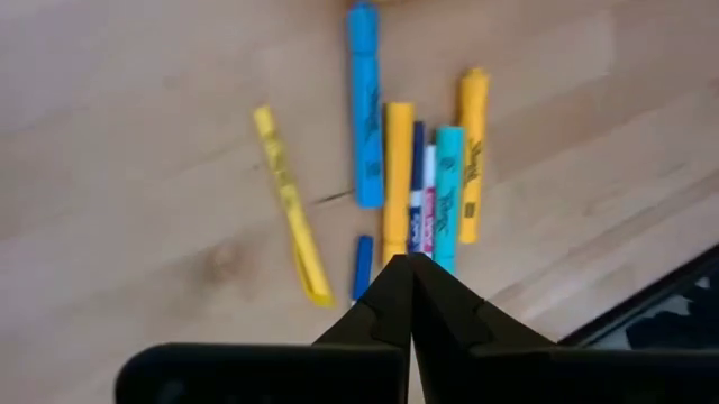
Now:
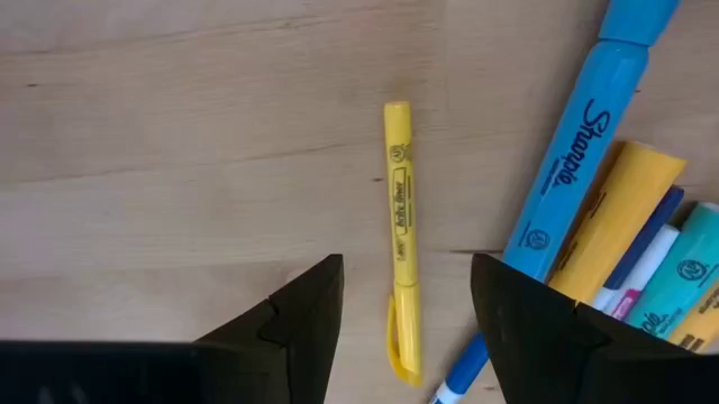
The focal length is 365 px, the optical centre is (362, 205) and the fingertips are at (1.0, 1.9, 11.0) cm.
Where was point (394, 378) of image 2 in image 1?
[315, 307]
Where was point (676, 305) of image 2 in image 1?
[450, 186]
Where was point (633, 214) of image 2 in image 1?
[402, 140]
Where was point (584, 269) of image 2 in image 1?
[397, 183]
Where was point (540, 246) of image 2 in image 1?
[378, 172]
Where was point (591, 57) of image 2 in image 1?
[353, 63]
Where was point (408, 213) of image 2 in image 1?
[287, 175]
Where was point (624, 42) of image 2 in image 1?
[362, 52]
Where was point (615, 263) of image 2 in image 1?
[410, 174]
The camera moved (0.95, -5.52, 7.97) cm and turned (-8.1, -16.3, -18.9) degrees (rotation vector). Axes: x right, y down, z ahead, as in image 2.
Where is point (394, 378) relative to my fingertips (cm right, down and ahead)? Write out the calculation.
Match in image 1: (315, 307)
Lens distortion: small
With the camera's turn undone = (315, 307) rotated by (8.1, 16.3, 18.9) degrees = (396, 250)
Disparity in y = 250 - 378 = -128 px
Pixels from centre = 250 - 205 = 45 px
Depth = (focal length × move down - pixels from centre × move ahead) / disparity = (365 × (-5.52) - 45 × 7.97) / (-128) = (-2014.8 - 358.65) / (-128) = -2373.45 / (-128) = 18.5 cm
Right of the camera = (x - centre x) × depth / focal length = (394 - 362) × 18.5 / 365 = 1.6 cm
Down from the camera = (y - centre y) × depth / focal length = (378 - 205) × 18.5 / 365 = 8.8 cm
From the fingertips = (right, down, depth) - fingertips = (1.6, 8.8, 18.5) - (1.0, 1.9, 11.0) = (0.6, 6.9, 7.5) cm
If I closed now, would that point be between the fingertips? no
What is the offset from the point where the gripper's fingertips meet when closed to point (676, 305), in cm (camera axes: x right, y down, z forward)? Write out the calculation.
Match in image 1: (450, 186)
Lens distortion: small
With the camera's turn undone = (450, 186) rotated by (8.1, 16.3, 18.9) degrees = (582, 181)
Disparity in y = 181 - 305 = -124 px
Pixels from centre = 181 - 205 = -24 px
Depth = (focal length × move down - pixels from centre × move ahead) / disparity = (365 × (-5.52) - (-24) × 7.97) / (-124) = (-2014.8 - (-191.28)) / (-124) = -1823.52 / (-124) = 14.7 cm
Right of the camera ≈ 12.8 cm
Down from the camera ≈ 4.1 cm
From the fingertips = (right, down, depth) - fingertips = (12.8, 4.1, 14.7) - (1.0, 1.9, 11.0) = (11.8, 2.2, 3.7) cm
If I closed now, would that point be between the fingertips? no
